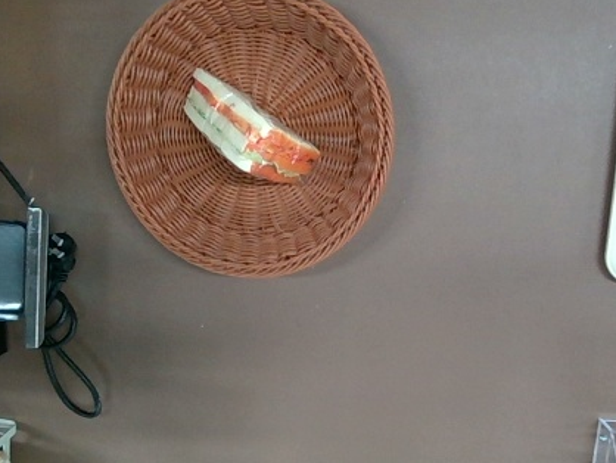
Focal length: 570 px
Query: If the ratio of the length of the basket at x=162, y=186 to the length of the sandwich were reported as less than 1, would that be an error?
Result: Yes
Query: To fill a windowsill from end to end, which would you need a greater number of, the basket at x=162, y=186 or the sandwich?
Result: The sandwich
